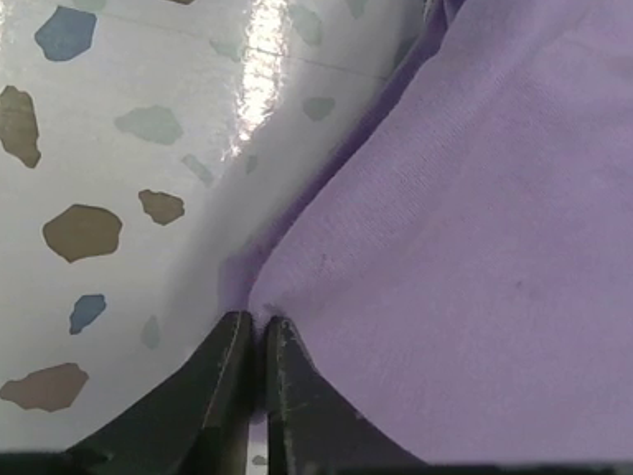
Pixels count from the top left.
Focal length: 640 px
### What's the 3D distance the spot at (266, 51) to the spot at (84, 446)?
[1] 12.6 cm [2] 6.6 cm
[1] 12.6 cm

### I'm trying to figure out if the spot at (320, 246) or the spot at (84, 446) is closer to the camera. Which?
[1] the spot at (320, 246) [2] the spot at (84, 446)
[2] the spot at (84, 446)

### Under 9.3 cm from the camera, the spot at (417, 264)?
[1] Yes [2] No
[2] No

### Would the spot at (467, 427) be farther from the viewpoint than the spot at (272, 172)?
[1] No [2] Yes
[2] Yes

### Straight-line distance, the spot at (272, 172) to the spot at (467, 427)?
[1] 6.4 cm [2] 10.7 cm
[2] 10.7 cm

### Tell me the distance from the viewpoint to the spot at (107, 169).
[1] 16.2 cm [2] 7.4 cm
[1] 16.2 cm

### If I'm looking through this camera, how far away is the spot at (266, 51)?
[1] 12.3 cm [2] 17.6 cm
[2] 17.6 cm

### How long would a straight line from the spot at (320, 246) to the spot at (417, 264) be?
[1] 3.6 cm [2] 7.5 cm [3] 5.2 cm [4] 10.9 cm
[3] 5.2 cm

